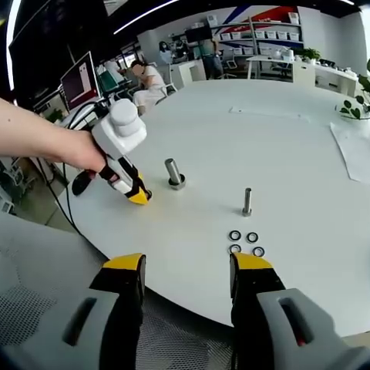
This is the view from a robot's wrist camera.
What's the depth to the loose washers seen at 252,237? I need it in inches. 9.1 inches
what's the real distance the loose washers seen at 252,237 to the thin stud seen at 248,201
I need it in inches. 2.2 inches
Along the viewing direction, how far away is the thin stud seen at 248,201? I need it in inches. 9.3 inches
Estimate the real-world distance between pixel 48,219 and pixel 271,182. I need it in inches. 101.9 inches
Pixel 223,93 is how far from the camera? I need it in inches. 28.2 inches
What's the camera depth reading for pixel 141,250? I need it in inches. 10.3 inches
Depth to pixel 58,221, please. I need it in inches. 62.5 inches
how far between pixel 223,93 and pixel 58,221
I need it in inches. 87.7 inches
